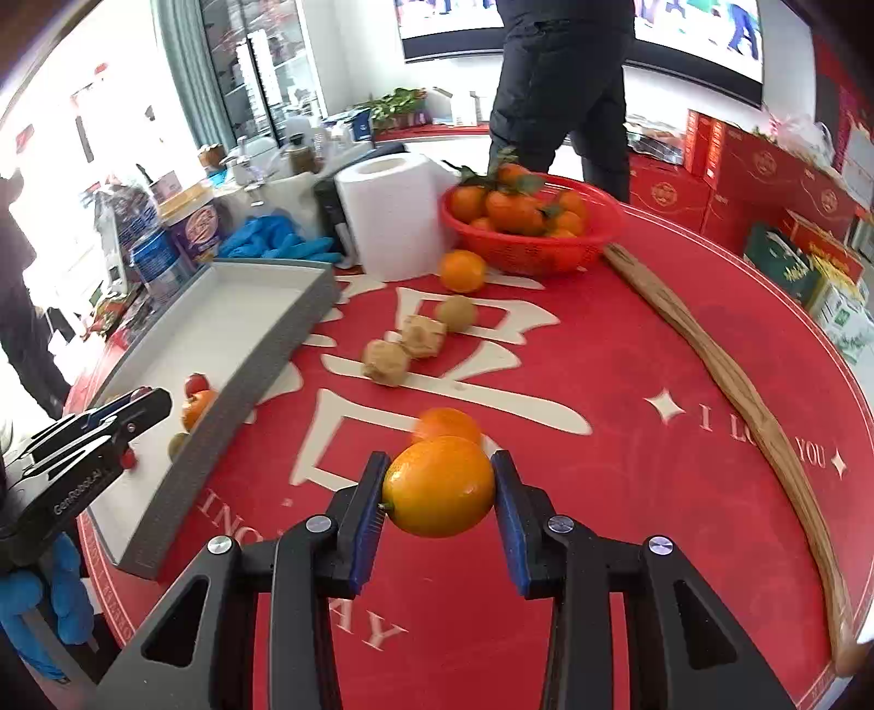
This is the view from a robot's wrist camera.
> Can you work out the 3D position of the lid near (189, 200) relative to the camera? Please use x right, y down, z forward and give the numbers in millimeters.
(-290, -200, 271)
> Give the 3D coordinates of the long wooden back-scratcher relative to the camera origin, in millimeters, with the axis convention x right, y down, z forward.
(201, 0, 174)
